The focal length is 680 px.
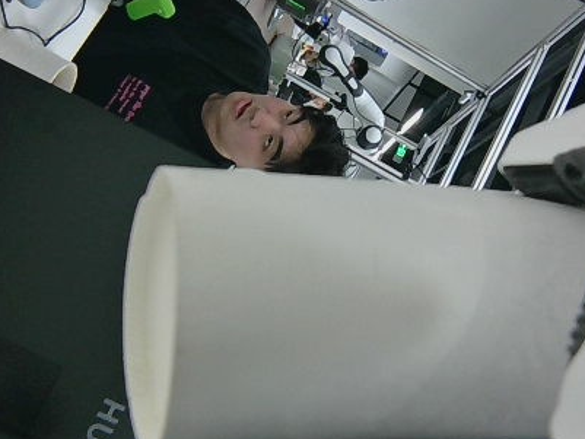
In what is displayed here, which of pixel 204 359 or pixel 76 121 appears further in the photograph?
pixel 76 121

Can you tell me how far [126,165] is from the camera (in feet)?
1.955

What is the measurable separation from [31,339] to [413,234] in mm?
516

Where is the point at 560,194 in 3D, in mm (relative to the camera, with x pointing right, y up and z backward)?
(50, 5, -123)

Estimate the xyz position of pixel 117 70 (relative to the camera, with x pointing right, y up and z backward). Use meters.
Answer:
(-0.333, 0.284, -1.329)

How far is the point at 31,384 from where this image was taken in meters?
0.558

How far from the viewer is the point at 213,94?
1346mm

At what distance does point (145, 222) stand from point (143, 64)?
1.273 m

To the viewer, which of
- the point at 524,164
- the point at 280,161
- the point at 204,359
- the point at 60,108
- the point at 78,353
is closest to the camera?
the point at 204,359

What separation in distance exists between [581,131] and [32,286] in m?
0.534

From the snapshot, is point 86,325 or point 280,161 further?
point 280,161

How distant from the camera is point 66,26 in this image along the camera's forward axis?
104.6 centimetres

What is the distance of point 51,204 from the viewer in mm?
586

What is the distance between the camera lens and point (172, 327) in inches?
3.88

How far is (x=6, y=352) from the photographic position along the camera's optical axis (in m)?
0.562

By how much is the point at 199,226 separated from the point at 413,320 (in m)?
0.036

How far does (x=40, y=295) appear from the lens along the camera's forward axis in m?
0.571

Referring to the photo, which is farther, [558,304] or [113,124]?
[113,124]

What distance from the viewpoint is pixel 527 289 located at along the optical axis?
0.110 meters

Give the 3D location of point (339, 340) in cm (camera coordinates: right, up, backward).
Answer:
(0.7, -1.8, -10.1)

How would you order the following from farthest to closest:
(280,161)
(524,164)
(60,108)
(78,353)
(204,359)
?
(280,161)
(60,108)
(78,353)
(524,164)
(204,359)

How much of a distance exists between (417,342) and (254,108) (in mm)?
1189
